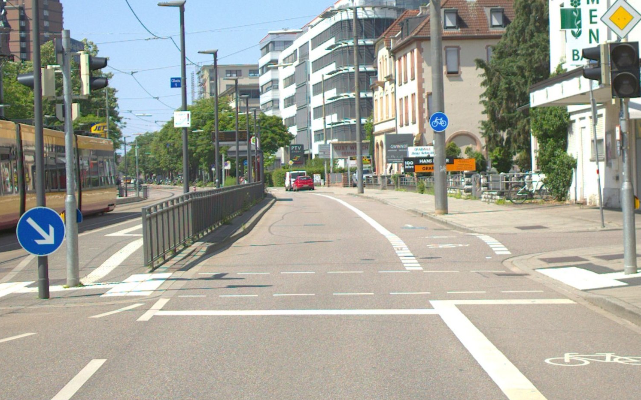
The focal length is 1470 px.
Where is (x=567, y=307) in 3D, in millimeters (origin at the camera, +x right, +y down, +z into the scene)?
(2817, 1216, 16804)

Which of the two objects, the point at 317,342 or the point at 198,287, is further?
the point at 198,287

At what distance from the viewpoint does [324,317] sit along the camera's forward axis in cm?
1571

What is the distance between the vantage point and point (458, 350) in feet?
42.5

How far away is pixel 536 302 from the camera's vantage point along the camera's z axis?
1748 cm

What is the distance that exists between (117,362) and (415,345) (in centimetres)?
281

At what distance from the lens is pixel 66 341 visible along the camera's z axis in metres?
13.7

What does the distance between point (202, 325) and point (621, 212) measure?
1037 inches

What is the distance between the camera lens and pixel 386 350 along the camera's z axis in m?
12.9

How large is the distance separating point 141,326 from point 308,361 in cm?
315

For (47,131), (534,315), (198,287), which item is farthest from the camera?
(47,131)

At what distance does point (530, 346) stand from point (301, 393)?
3.33 meters

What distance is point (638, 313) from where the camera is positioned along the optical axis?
1496 cm

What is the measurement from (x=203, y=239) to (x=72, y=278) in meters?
5.85

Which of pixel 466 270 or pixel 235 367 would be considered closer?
pixel 235 367

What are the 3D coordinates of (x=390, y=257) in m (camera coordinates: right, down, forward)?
(1.20, 0.99, 25.33)

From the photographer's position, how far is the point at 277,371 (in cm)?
1159

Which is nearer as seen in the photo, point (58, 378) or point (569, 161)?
point (58, 378)

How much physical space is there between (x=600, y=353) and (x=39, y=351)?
193 inches

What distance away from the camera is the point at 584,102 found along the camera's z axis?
1632 inches

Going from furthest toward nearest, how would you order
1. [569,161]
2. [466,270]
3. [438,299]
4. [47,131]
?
[569,161] → [47,131] → [466,270] → [438,299]

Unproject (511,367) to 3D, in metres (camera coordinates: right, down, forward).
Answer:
(1.54, 1.34, 11.87)

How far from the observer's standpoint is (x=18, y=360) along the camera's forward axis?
40.8ft
